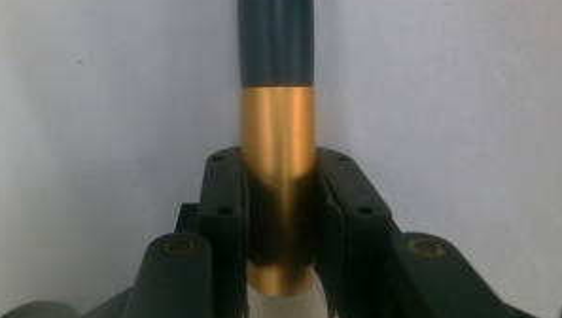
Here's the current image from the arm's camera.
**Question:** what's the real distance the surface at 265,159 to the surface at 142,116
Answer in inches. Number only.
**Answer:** 1.7

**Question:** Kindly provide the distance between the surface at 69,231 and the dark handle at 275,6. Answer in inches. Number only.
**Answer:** 3.3

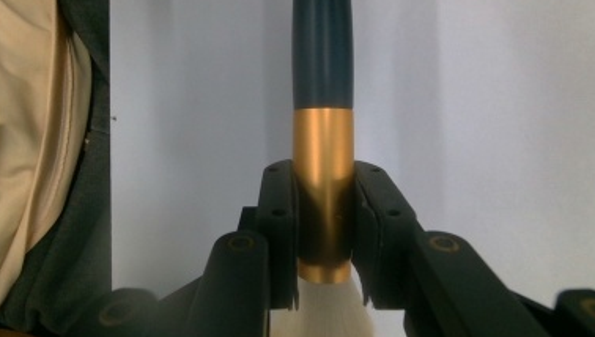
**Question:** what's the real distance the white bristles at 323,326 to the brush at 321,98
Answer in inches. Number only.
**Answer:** 2.0

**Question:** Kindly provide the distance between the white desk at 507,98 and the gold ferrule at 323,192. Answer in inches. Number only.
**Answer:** 5.0

